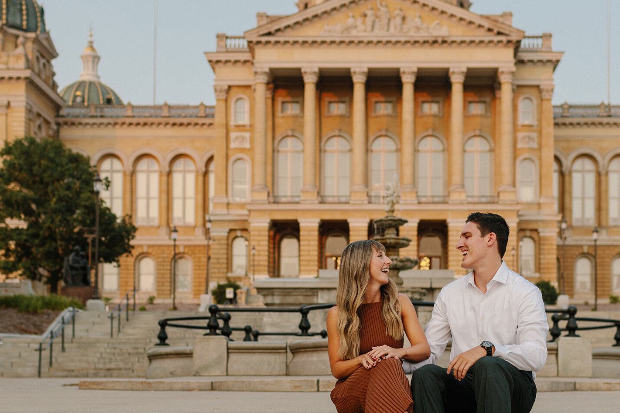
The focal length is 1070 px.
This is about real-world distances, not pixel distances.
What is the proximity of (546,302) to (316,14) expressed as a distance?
24059 mm

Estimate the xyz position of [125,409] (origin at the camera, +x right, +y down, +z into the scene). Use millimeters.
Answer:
(-1584, 1749, 9242)

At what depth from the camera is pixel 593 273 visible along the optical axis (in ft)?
236

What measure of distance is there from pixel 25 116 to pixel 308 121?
18808mm

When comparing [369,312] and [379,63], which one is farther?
[379,63]

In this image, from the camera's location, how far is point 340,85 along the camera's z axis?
65.9m

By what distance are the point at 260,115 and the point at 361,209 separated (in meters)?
8.24

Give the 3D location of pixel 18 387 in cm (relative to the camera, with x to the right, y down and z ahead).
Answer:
(-460, 285, 1699)

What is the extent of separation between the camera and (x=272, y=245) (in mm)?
64179

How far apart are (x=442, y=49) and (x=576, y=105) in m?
19.9

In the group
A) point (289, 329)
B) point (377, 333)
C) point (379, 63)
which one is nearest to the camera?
point (377, 333)

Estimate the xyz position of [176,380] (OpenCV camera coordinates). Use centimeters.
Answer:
(-188, 245, 1513)

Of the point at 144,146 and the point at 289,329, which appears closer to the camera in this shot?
the point at 289,329

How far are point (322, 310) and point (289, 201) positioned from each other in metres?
39.0

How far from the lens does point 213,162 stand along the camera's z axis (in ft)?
245

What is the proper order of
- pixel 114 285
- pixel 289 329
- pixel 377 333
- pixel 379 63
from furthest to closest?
pixel 114 285 > pixel 379 63 > pixel 289 329 > pixel 377 333

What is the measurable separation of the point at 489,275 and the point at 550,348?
390 inches

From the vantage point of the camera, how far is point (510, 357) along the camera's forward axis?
7002mm

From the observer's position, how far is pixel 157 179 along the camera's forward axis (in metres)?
76.5

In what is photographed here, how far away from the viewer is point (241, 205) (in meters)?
67.2

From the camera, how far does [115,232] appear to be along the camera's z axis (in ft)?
180

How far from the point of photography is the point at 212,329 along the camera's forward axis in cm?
1739

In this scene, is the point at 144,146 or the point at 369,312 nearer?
the point at 369,312
